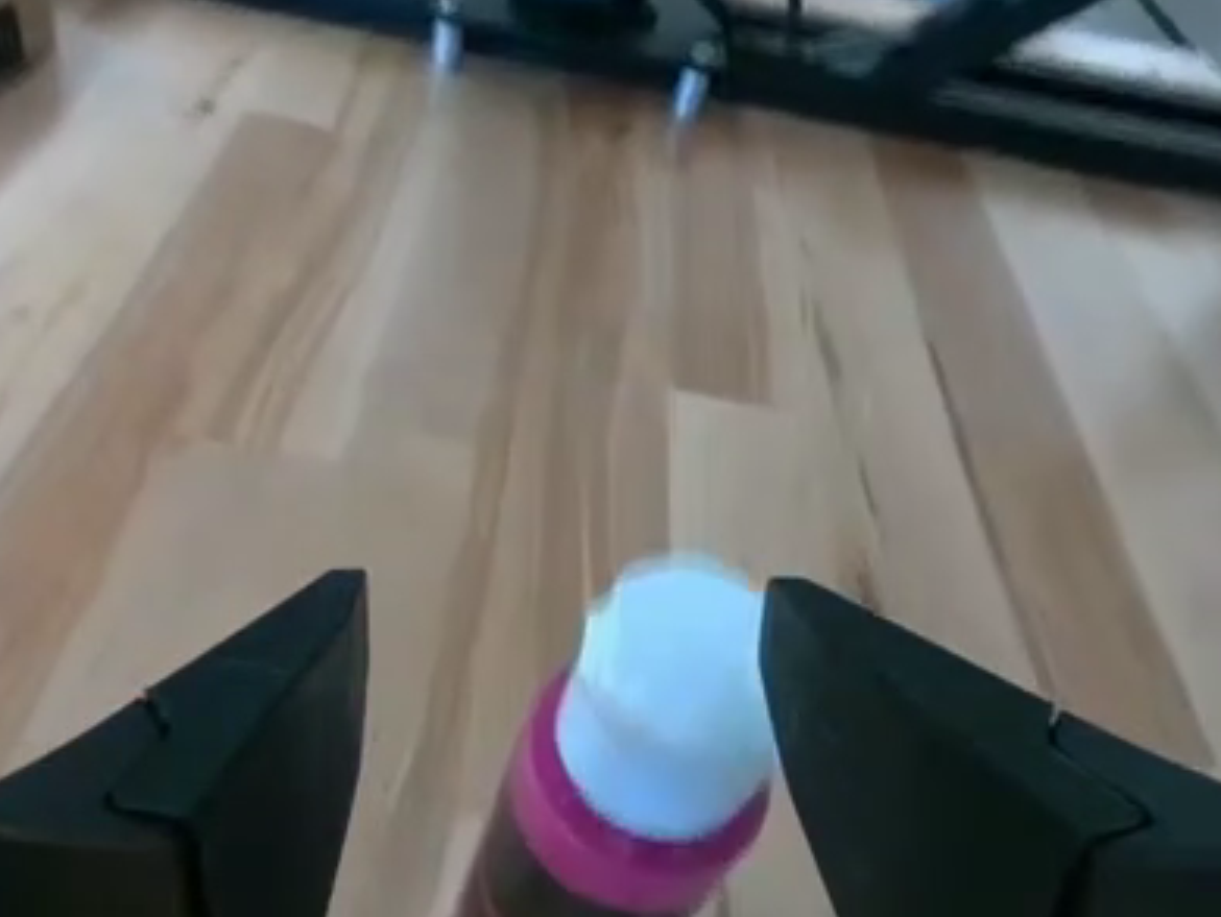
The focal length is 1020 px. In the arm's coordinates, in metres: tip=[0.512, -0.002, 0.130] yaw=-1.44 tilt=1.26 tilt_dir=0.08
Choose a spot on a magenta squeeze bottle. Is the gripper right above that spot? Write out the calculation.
Magenta squeeze bottle: pixel (637, 787)
Spot straight below the gripper: (517, 824)
Offset right in the picture ≈ 0.012 m
Offset up in the picture ≈ -0.003 m
Picture right, in the arm's axes = (cos(yaw), sin(yaw)) = (cos(-1.44), sin(-1.44)) = (0.130, -0.991)
Picture up, in the arm's axes = (-sin(yaw), cos(yaw)) = (0.991, 0.130)
Move = offset right * picture right + offset up * picture up = 0.012 * (0.130, -0.991) + (-0.003) * (0.991, 0.130) = (-0.001, -0.012) m
Target = tip + move = (0.512, -0.002) + (-0.001, -0.012) = (0.511, -0.014) m
Distance to move = sqrt((-0.001)^2 + (-0.012)^2) = 0.012 m
Lined up (within 0.02 m)? 0.012 < 0.02, so yes
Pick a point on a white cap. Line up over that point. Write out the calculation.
White cap: pixel (665, 724)
Spot straight below the gripper: (517, 824)
Offset right in the picture ≈ 0.013 m
Offset up in the picture ≈ -0.002 m
Picture right, in the arm's axes = (cos(yaw), sin(yaw)) = (cos(-1.44), sin(-1.44)) = (0.130, -0.991)
Picture up, in the arm's axes = (-sin(yaw), cos(yaw)) = (0.991, 0.130)
Move = offset right * picture right + offset up * picture up = 0.013 * (0.130, -0.991) + (-0.002) * (0.991, 0.130) = (0.000, -0.013) m
Target = tip + move = (0.512, -0.002) + (0.000, -0.013) = (0.512, -0.015) m
Distance to move = sqrt(0.000^2 + (-0.013)^2) = 0.013 m
Lined up already (within 0.02 m)? 0.013 < 0.02, so yes
